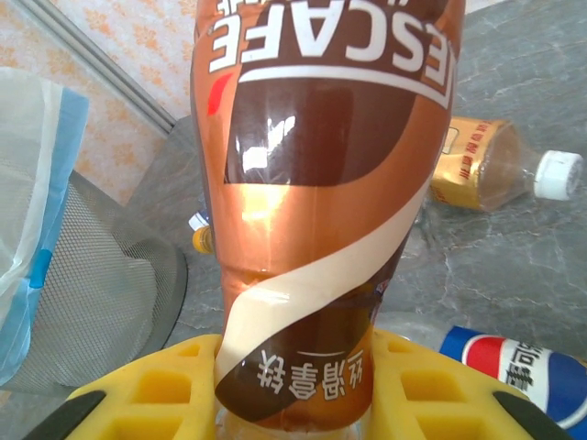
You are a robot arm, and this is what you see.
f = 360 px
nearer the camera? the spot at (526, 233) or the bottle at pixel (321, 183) bottle at pixel (321, 183)
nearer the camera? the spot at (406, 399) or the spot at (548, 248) spot at (406, 399)
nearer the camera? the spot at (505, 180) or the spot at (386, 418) spot at (386, 418)
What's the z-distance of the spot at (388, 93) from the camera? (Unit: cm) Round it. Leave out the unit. 6
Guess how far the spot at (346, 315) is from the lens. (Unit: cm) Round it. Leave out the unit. 7
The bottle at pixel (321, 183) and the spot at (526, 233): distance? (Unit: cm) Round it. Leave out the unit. 25
